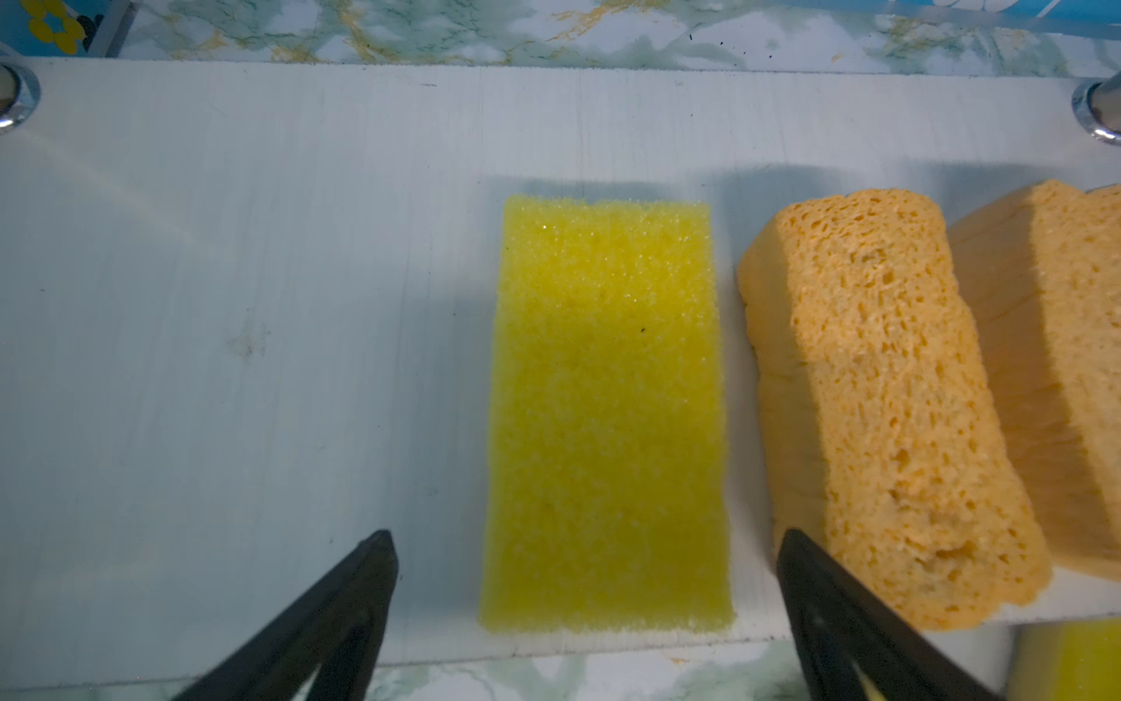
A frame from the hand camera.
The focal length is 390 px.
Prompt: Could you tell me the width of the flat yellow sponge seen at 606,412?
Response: Something like 6.8cm.

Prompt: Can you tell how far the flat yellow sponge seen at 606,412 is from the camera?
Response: Depth: 11.2cm.

